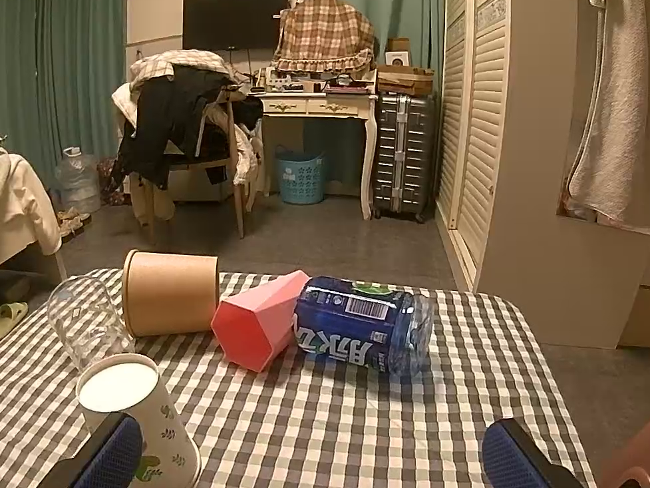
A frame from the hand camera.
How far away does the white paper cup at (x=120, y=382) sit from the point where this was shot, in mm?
216 millimetres, roughly.
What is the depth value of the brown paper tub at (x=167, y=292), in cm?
It's roughly 35.2 centimetres from the lens.
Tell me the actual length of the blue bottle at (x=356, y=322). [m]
Best guess, 0.112 metres.
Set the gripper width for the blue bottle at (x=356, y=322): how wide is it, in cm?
roughly 6.6 centimetres
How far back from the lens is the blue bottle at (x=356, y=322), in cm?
32.1 centimetres.
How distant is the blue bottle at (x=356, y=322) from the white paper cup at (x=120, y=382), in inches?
roughly 7.2 inches
